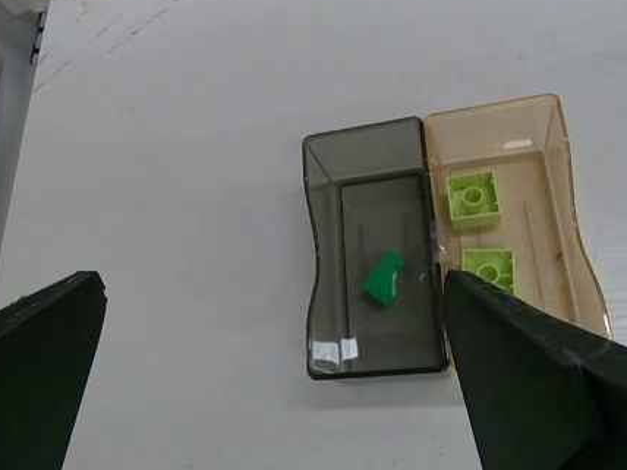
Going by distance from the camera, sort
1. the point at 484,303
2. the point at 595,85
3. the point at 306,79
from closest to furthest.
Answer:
the point at 484,303 < the point at 595,85 < the point at 306,79

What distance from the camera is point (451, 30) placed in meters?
0.455

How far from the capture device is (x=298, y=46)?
0.494 metres

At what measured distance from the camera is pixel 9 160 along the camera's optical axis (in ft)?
1.830

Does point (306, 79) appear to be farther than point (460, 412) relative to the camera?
Yes

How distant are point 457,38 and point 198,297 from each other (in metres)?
0.286

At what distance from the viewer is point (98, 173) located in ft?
1.674

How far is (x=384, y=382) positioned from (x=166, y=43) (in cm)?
37.6

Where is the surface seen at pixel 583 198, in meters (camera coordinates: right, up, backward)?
(0.178, 0.024, -0.382)

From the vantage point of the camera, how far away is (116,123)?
525 millimetres

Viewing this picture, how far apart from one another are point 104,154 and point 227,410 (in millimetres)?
263

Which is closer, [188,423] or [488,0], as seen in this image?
[188,423]

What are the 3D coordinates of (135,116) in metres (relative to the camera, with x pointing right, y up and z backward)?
(-0.165, 0.110, -0.522)

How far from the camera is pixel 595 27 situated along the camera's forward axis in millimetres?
421

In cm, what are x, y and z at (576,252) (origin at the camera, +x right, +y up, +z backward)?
(16.7, -1.1, -37.1)

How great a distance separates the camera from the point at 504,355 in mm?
110

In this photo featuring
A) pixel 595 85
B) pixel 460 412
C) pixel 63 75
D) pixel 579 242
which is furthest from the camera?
pixel 63 75

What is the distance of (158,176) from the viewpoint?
48.9cm

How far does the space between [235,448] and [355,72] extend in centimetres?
30.2

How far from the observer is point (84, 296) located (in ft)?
0.451

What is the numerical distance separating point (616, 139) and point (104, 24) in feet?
1.589

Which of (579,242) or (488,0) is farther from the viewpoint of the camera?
(488,0)

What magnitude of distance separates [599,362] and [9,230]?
0.542 meters
